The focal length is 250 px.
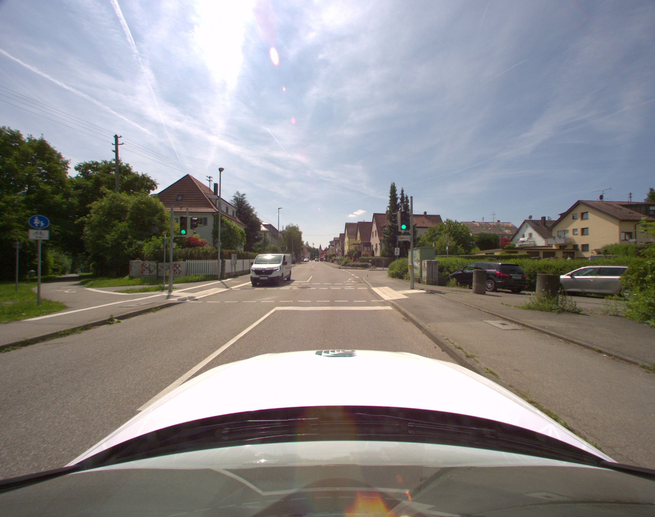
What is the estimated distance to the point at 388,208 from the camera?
3837cm

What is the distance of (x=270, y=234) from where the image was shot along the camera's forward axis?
214 ft

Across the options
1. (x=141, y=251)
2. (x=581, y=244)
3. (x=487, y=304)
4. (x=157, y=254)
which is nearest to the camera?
(x=487, y=304)

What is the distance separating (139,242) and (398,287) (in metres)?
21.2

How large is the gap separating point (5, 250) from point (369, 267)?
3822cm

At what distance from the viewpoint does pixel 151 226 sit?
24.1 m

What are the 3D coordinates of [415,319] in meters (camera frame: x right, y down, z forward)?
(1.96, 1.46, 5.77)

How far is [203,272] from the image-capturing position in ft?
59.2

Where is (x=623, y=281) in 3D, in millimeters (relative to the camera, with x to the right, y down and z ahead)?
(7572, 623, 6360)

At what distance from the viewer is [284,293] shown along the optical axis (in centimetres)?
1163

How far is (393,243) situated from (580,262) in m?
23.9

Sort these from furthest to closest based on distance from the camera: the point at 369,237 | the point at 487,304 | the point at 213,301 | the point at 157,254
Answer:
the point at 369,237 → the point at 157,254 → the point at 213,301 → the point at 487,304

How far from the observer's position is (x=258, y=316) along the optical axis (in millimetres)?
6971

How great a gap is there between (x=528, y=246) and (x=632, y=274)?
53192 mm

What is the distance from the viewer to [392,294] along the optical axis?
10527 mm

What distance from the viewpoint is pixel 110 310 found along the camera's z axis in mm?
7412

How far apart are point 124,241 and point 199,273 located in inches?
344

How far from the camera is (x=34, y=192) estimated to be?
2496 cm

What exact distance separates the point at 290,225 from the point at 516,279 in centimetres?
6653

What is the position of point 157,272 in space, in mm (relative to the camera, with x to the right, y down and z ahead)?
(-12325, 1063, 17328)

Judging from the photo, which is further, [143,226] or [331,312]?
[143,226]

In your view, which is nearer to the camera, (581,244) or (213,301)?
(213,301)
